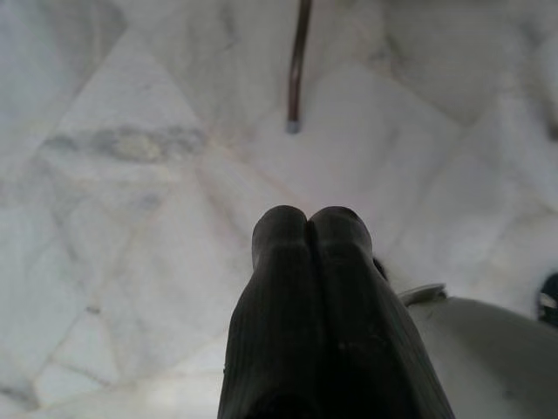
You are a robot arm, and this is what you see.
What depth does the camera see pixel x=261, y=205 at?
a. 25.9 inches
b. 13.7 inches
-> a
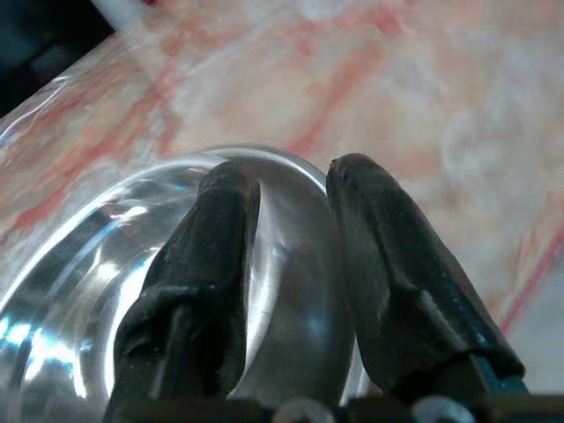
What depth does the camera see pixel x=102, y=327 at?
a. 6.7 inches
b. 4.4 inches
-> a
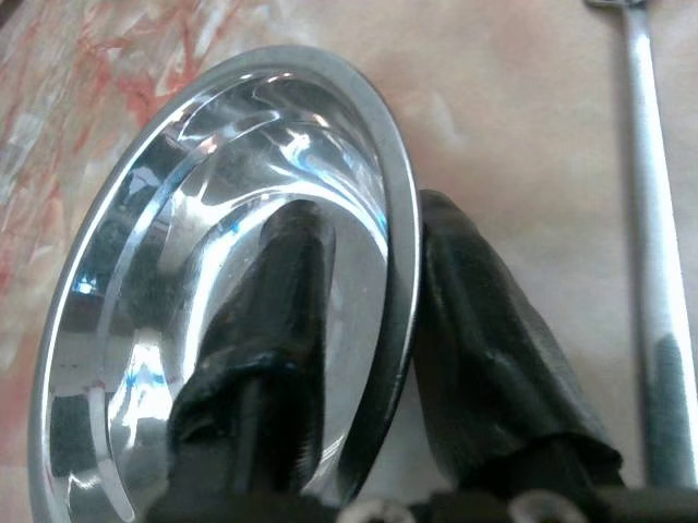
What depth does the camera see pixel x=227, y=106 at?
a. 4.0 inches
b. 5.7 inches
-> b
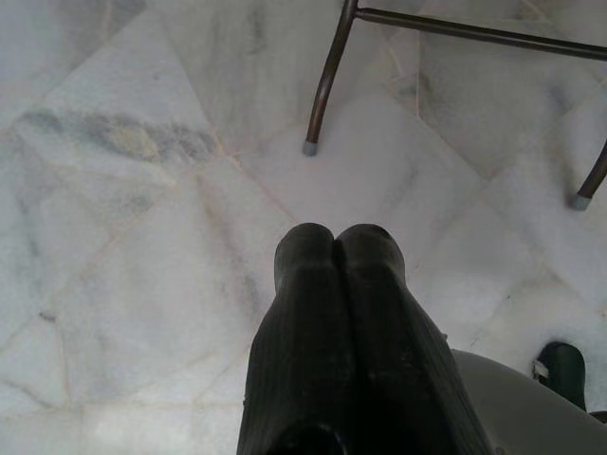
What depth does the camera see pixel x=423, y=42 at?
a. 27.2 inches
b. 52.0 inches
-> a
